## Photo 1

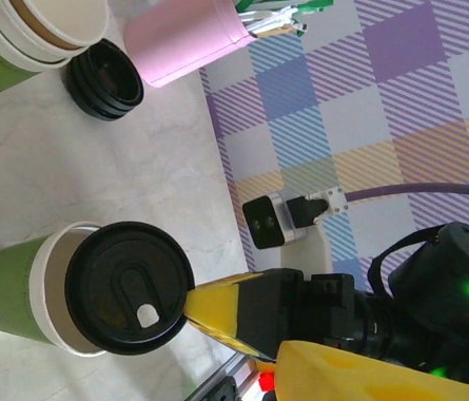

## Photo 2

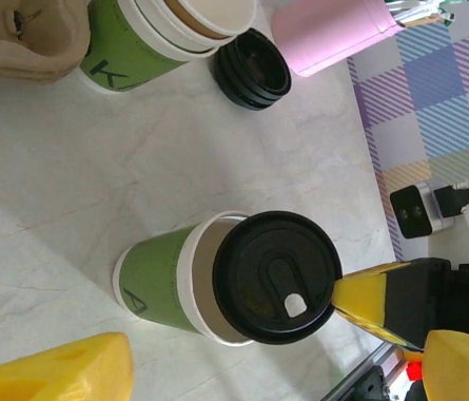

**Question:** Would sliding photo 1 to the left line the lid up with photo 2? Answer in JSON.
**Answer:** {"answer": "no"}

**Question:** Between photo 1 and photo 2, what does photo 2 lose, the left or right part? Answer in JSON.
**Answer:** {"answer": "right"}

